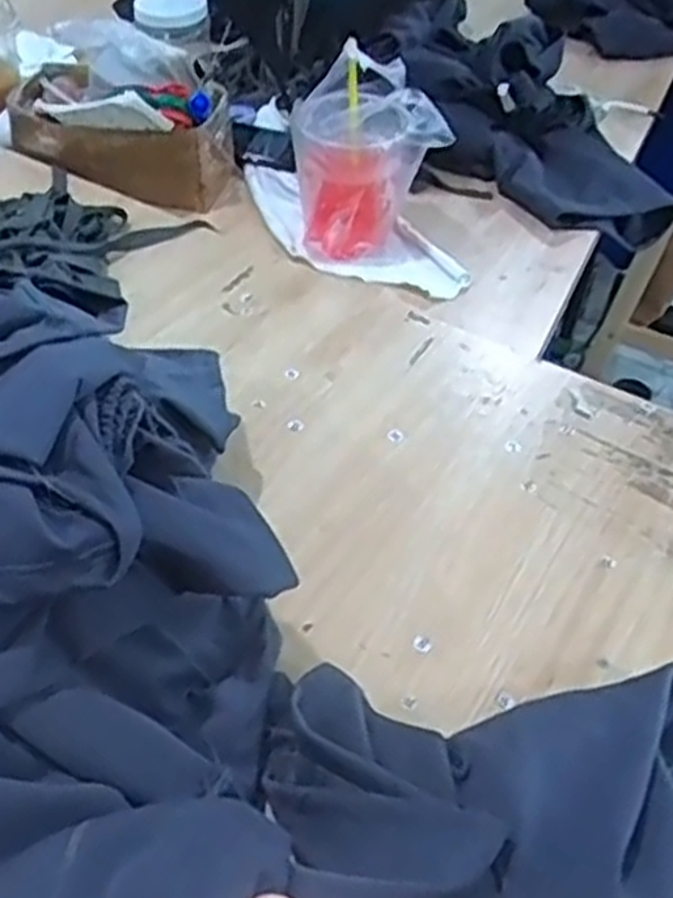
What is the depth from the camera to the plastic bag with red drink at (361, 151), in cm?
95.0
